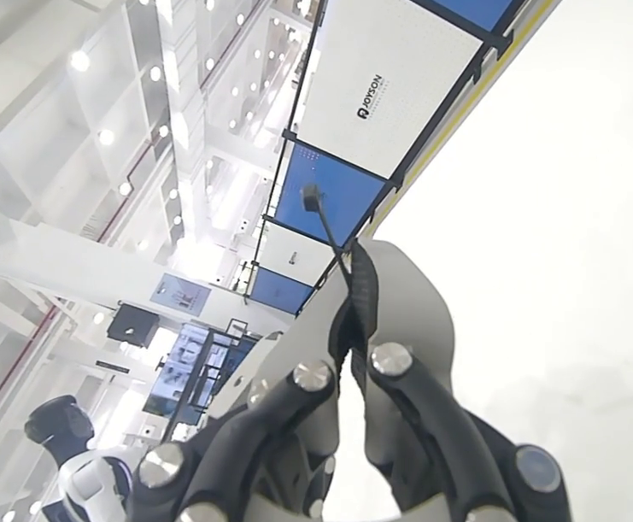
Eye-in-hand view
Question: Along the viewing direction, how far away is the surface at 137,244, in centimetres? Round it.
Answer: approximately 713 centimetres

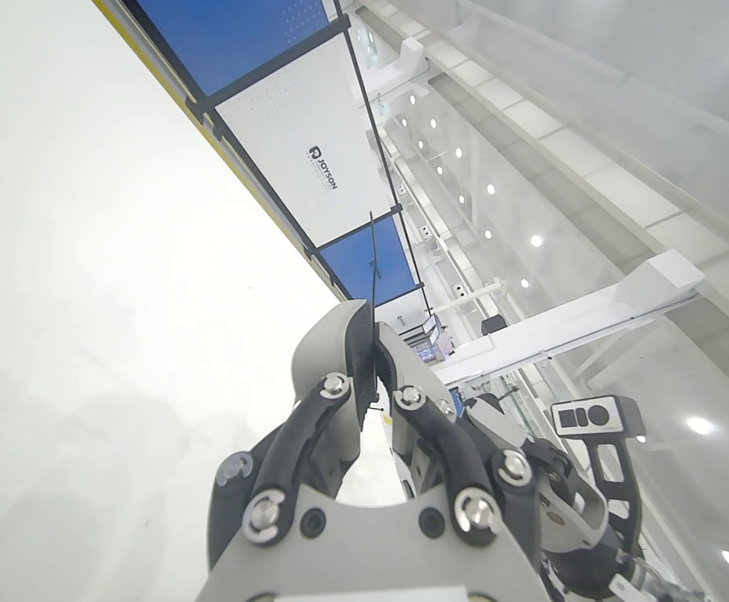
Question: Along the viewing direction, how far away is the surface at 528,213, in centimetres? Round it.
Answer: approximately 518 centimetres

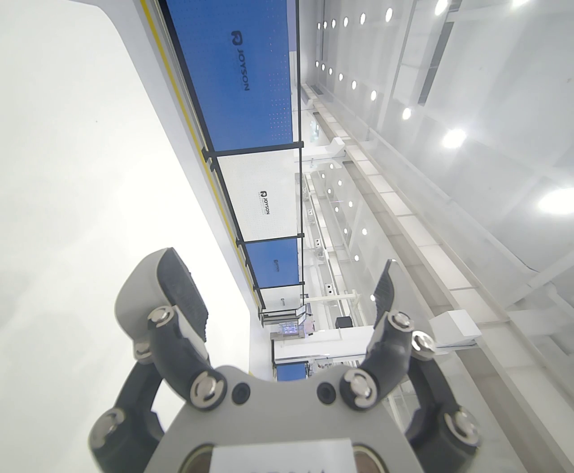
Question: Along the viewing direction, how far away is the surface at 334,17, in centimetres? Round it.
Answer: approximately 752 centimetres

